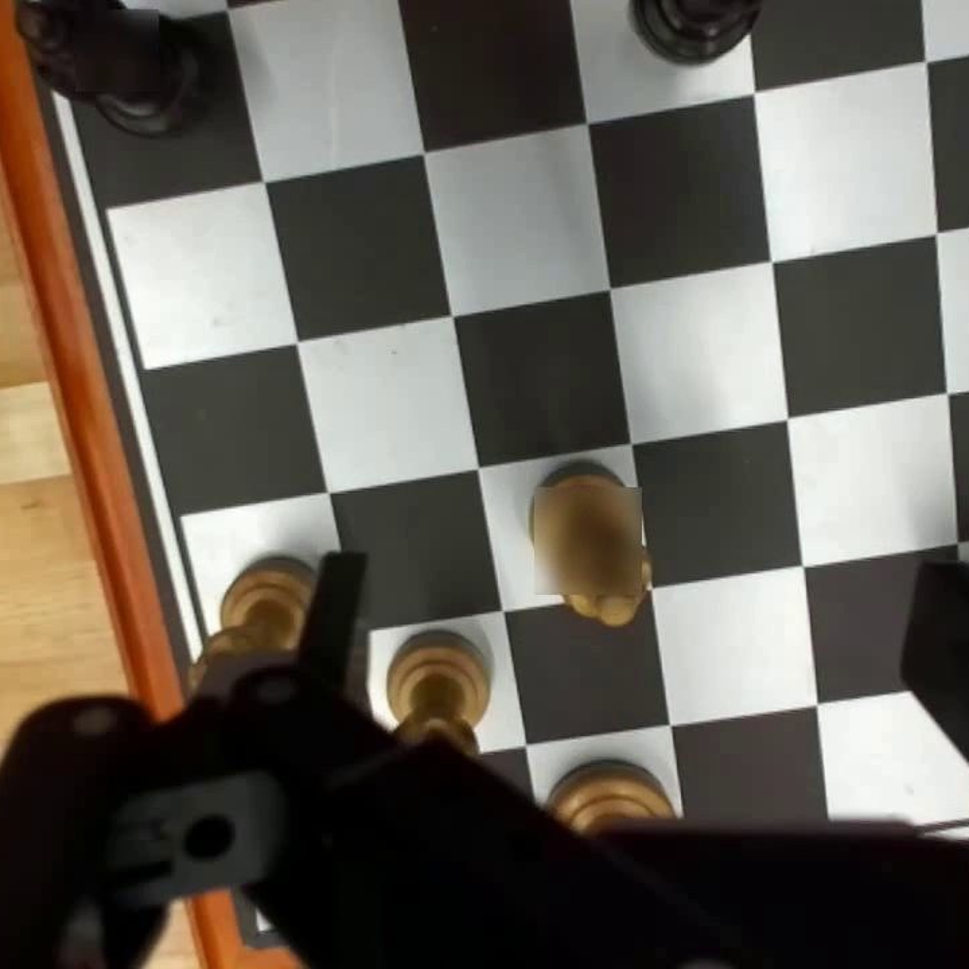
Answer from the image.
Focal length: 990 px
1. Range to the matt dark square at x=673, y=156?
23.8 cm
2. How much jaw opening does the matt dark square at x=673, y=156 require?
3.9 cm
